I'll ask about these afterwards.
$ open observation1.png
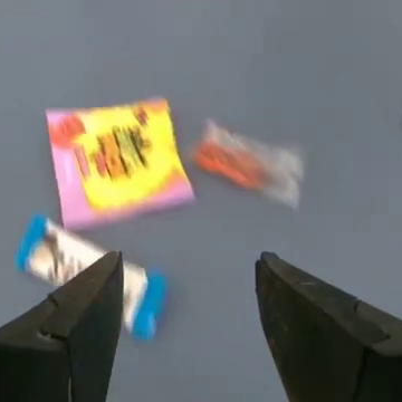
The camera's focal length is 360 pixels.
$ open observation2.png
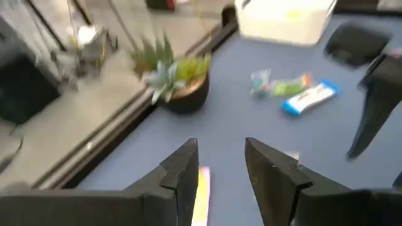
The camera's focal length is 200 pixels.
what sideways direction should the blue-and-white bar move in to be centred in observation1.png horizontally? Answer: right
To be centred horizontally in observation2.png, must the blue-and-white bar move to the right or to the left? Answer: left
